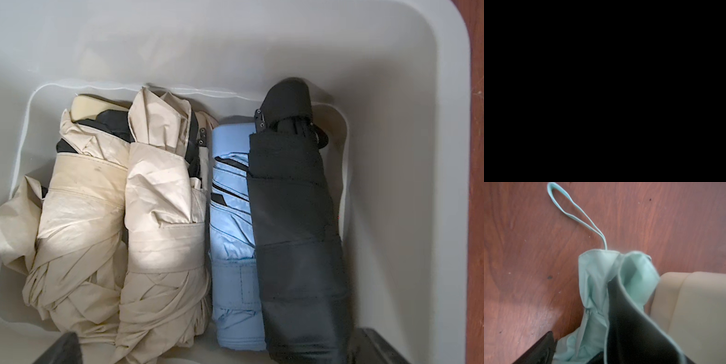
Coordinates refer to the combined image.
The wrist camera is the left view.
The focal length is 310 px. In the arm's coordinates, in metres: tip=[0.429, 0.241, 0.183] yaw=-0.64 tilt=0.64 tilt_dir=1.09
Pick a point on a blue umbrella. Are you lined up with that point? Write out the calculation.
Blue umbrella: at (232, 213)
Spot straight below the gripper: (245, 286)
Error right in the picture ≈ -0.010 m
Error up in the picture ≈ 0.046 m
Picture right, in the arm's axes = (cos(yaw), sin(yaw)) = (cos(-0.64), sin(-0.64)) = (0.802, -0.597)
Picture up, in the arm's axes = (-sin(yaw), cos(yaw)) = (0.597, 0.802)
Move = error right × picture right + error up × picture up = -0.010 × (0.802, -0.597) + 0.046 × (0.597, 0.802) = (0.019, 0.043) m
Goal = tip + move = (0.429, 0.241) + (0.019, 0.043) = (0.448, 0.284) m
Length of the move = √(0.019² + 0.043²) = 0.047 m
Lined up (within 0.02 m)? 0.047 ≥ 0.02, so no
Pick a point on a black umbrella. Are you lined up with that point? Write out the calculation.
Black umbrella: at (297, 227)
Spot straight below the gripper: (245, 286)
Error right in the picture ≈ 0.032 m
Error up in the picture ≈ 0.036 m
Picture right, in the arm's axes = (cos(yaw), sin(yaw)) = (cos(-0.64), sin(-0.64)) = (0.802, -0.597)
Picture up, in the arm's axes = (-sin(yaw), cos(yaw)) = (0.597, 0.802)
Move = error right × picture right + error up × picture up = 0.032 × (0.802, -0.597) + 0.036 × (0.597, 0.802) = (0.047, 0.010) m
Goal = tip + move = (0.429, 0.241) + (0.047, 0.010) = (0.476, 0.251) m
Length of the move = √(0.047² + 0.010²) = 0.048 m
Lined up (within 0.02 m)? 0.048 ≥ 0.02, so no
